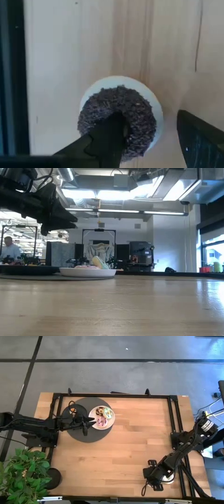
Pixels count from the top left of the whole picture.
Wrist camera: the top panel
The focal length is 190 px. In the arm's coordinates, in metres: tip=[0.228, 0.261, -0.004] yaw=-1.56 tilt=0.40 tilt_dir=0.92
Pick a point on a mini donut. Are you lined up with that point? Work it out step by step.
Mini donut: pixel (141, 116)
Spot straight below the gripper: (154, 122)
Offset right in the picture ≈ -0.005 m
Offset up in the picture ≈ 0.006 m
Picture right, in the arm's axes = (cos(yaw), sin(yaw)) = (cos(-1.56), sin(-1.56)) = (0.011, -1.000)
Picture up, in the arm's axes = (-sin(yaw), cos(yaw)) = (1.000, 0.011)
Move = offset right × picture right + offset up × picture up = -0.005 × (0.011, -1.000) + 0.006 × (1.000, 0.011) = (0.006, 0.005) m
Goal = tip + move = (0.228, 0.261) + (0.006, 0.005) = (0.234, 0.266) m
Distance to move = √(0.006² + 0.005²) = 0.008 m
Lined up (within 0.02 m)? 0.008 < 0.02, so yes
